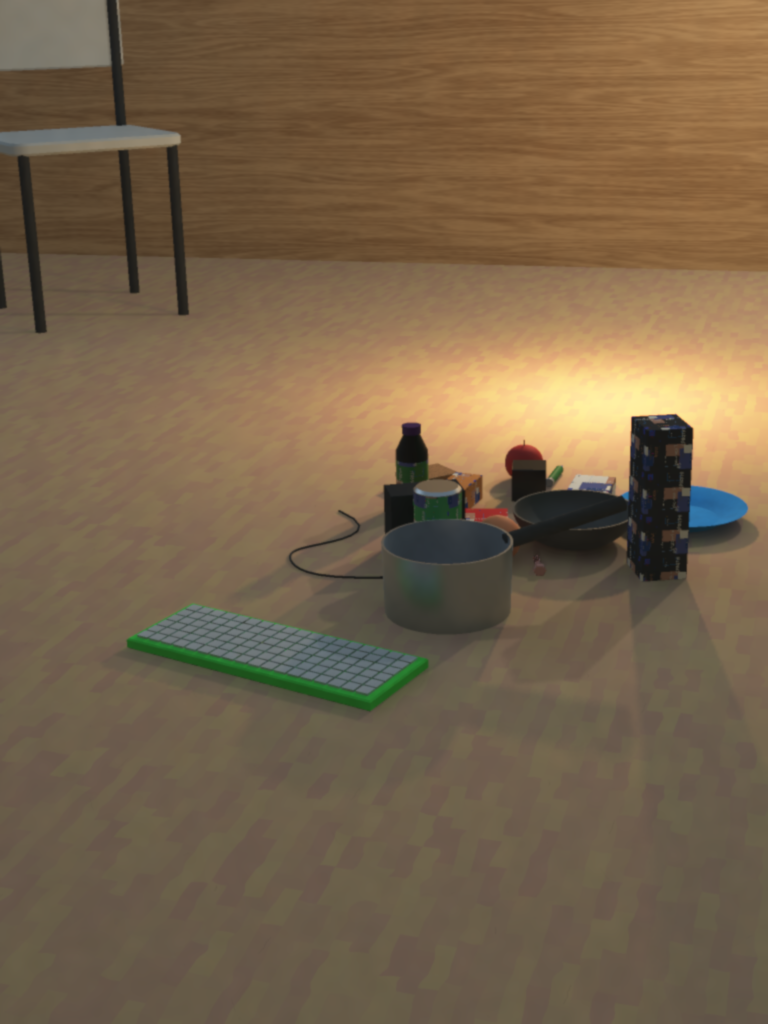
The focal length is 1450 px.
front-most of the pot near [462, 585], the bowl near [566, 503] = pot
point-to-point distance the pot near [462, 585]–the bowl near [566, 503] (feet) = 1.5
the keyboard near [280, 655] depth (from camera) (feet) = 5.7
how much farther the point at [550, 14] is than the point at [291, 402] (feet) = 4.0
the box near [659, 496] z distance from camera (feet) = 6.3
